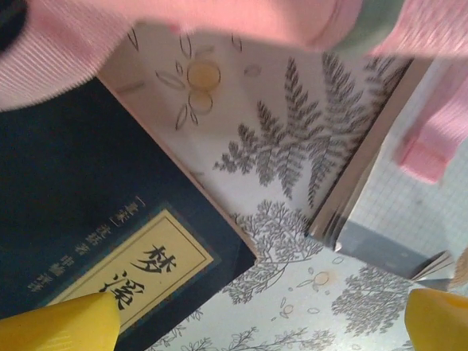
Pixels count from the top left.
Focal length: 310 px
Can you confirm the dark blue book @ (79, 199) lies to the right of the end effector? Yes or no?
no
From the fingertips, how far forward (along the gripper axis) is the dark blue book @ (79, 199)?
31 millimeters
